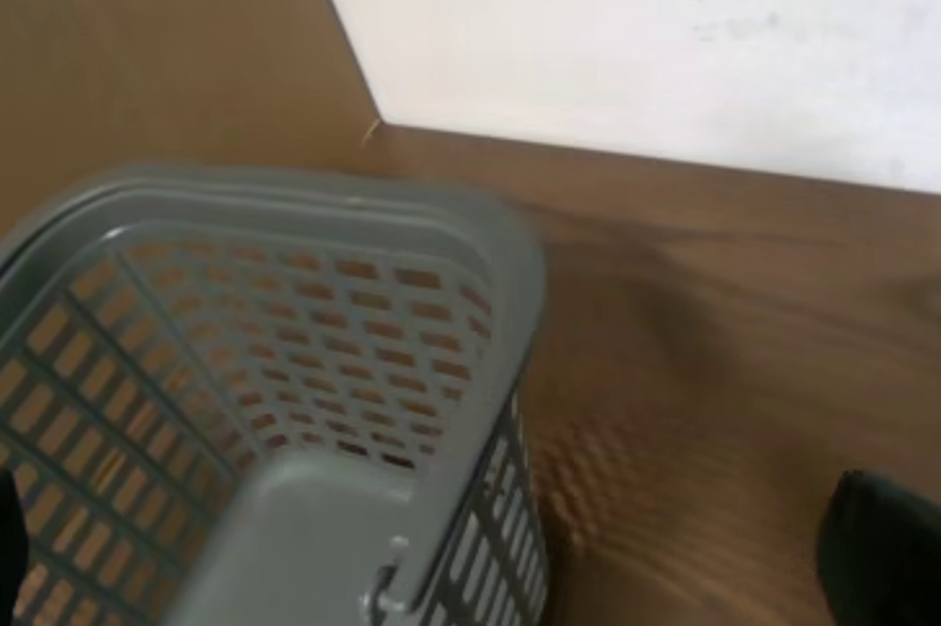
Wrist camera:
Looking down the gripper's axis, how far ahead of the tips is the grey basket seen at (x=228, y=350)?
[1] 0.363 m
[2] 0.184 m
[1]
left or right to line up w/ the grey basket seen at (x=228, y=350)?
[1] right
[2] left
[2]
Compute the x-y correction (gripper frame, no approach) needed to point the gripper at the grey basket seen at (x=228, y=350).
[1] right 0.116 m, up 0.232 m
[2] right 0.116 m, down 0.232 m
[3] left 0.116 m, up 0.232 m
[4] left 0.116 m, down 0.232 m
[4]
